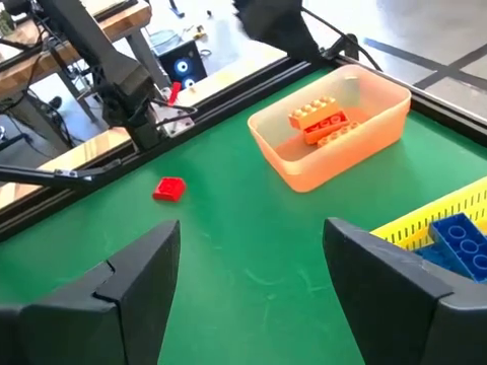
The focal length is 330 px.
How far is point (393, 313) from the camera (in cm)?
7.0
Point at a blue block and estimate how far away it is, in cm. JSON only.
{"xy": [475, 259], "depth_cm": 27.4}
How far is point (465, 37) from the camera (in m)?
2.087
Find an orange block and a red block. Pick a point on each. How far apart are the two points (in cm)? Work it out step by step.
Orange block: pixel (307, 116), depth ≈ 47.9 cm
Red block: pixel (170, 189), depth ≈ 50.8 cm
Difference in the image plane ≈ 22.9 cm
Depth difference = 50.8 − 47.9 = 2.9 cm
Total distance = √(difference in the image plane² + depth difference²) = √(22.9² + 2.9²) = 23.1 cm
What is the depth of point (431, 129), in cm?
44.6
